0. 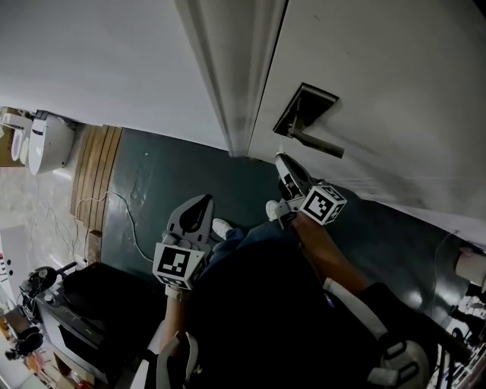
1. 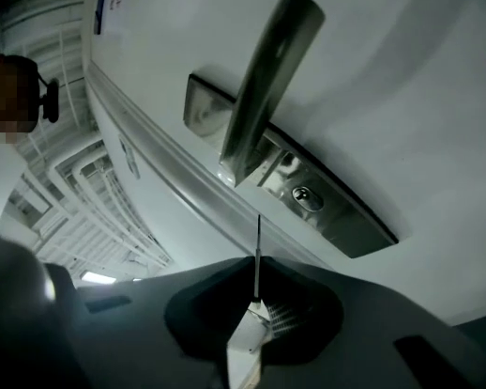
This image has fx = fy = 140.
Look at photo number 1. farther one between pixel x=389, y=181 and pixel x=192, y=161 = pixel x=192, y=161
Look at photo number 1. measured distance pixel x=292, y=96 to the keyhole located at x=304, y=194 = 0.098 m
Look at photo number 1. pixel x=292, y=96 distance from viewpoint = 0.103 m
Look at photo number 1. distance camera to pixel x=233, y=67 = 0.113 m
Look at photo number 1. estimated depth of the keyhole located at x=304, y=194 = 0.143 m
